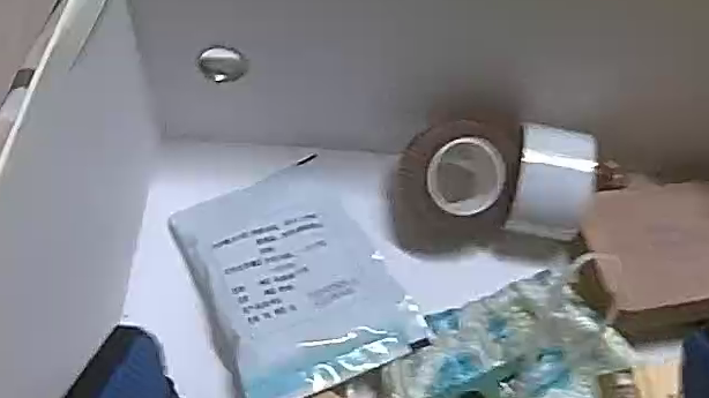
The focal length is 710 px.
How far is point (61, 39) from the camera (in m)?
0.180
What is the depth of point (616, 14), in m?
0.237
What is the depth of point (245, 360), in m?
0.225
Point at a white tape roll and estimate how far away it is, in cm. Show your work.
Pixel: (554, 186)
Opposite edges: (544, 238), (564, 130)
Apparent span = sqrt((564 - 544)^2 + (238 - 130)^2) = 110 px
Real span ≈ 4.2 cm
Depth = focal length * real span / apparent span = 710 * 4.2 / 110 = 27.1 cm
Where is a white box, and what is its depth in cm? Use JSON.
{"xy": [363, 35], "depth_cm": 25.1}
